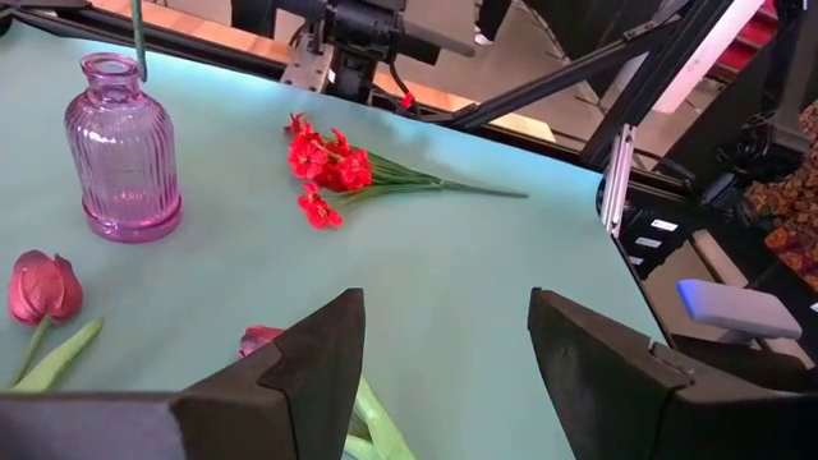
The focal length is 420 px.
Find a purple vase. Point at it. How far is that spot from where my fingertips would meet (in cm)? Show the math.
Where the fingertips would meet: pixel (451, 306), depth ≈ 11.0 cm
Purple vase: pixel (118, 120), depth ≈ 25.7 cm
Ahead = object depth - fingertip depth = 25.7 - 11.0 = 14.7 cm
Right of the fingertips ≈ -19.5 cm
Down from the fingertips ≈ -9.0 cm
Straight-line distance = sqrt(ahead^2 + right^2 + down^2) = sqrt(14.7^2 + (-19.5)^2 + (-9.0)^2) = 26.0 cm
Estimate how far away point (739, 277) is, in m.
2.21
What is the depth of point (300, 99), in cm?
50.7
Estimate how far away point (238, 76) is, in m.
0.49
